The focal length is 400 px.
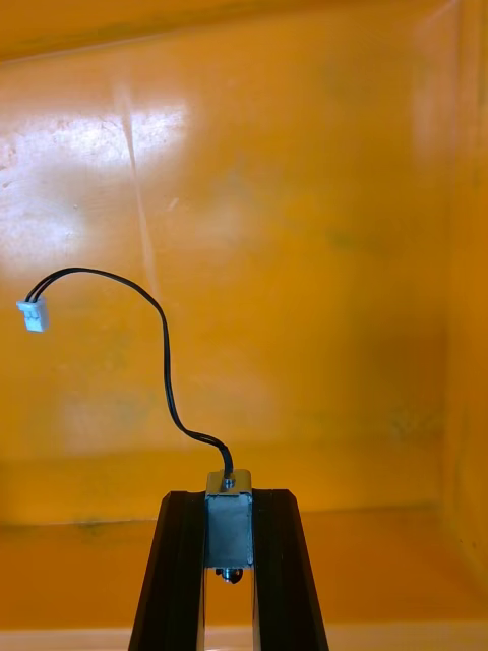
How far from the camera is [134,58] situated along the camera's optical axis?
0.586 feet

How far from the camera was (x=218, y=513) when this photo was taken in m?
0.097

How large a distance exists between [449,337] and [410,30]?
0.145 m

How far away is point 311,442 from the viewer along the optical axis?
9.27 inches

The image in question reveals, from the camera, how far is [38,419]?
0.242 meters

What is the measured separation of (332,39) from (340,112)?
0.097ft

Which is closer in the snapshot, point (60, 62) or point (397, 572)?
point (60, 62)

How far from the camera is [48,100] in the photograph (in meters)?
0.186

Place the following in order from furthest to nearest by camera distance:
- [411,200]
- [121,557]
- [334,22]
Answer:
[121,557]
[411,200]
[334,22]

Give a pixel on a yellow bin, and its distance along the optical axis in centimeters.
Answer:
(305, 254), 20.2 centimeters

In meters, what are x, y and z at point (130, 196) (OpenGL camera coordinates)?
(-0.051, 0.059, -0.198)

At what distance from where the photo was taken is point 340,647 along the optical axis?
192 mm

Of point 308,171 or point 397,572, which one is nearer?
point 308,171

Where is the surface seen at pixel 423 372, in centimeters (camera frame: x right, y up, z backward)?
(10.3, -3.1, -21.7)

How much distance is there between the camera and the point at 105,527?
0.862 ft

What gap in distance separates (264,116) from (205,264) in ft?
0.247

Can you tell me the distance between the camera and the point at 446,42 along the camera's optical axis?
0.170m

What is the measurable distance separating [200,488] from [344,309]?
0.468 feet
